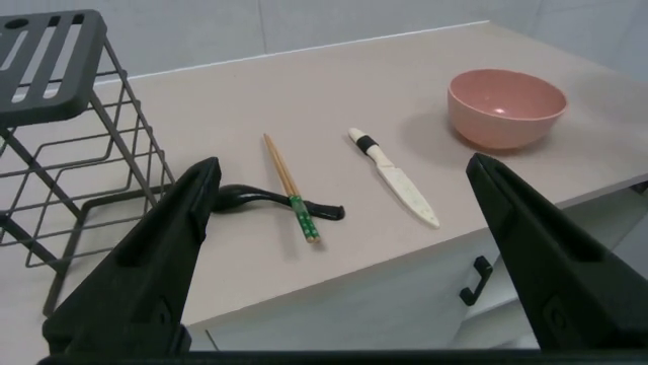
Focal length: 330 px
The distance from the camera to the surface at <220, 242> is 36.1 cm.
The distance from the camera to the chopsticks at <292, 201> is 36.7 cm.
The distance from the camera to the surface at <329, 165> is 45.2 cm.
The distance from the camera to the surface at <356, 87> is 63.1 cm.
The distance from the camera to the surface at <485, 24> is 90.6 cm.
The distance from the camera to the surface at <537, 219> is 9.5 cm.
